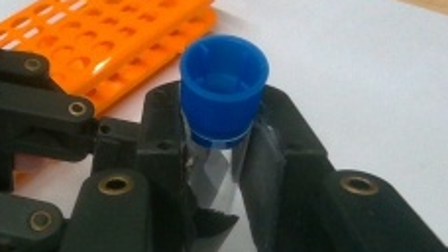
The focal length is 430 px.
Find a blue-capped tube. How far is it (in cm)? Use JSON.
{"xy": [224, 67], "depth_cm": 7.3}
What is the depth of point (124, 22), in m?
0.332
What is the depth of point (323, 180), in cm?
6.5
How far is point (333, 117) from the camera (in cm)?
29.2
